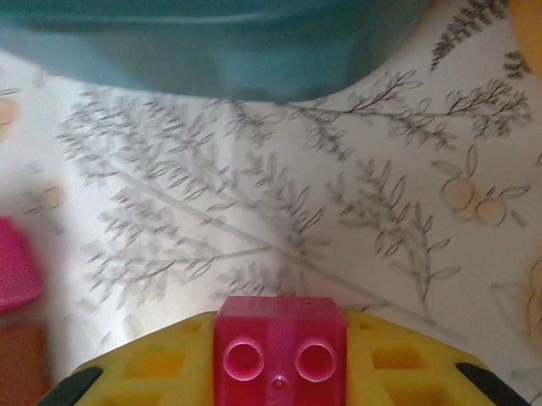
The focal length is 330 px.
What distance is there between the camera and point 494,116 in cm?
9.8

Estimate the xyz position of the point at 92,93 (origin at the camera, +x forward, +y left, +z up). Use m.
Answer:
(0.123, 0.068, 0.041)

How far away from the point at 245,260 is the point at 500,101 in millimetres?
93

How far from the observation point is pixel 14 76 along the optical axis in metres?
0.131

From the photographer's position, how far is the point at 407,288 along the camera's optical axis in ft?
0.326

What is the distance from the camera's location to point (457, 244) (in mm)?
98

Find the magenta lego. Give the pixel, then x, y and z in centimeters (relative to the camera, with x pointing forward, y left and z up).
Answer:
(281, 339), at (7.3, -0.2, -3.0)

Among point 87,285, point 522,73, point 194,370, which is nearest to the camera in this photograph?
point 194,370

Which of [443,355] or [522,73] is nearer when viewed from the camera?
[443,355]

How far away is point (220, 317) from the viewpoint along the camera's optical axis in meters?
0.076

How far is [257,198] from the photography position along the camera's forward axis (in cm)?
11.0

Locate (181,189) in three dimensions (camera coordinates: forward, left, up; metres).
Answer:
(0.115, 0.032, 0.005)

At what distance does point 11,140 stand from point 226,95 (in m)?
0.094

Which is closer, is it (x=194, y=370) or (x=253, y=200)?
(x=194, y=370)

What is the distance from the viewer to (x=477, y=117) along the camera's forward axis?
0.099m

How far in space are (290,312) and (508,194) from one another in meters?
0.073

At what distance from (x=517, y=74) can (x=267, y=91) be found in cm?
7.6

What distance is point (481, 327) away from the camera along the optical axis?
95 millimetres
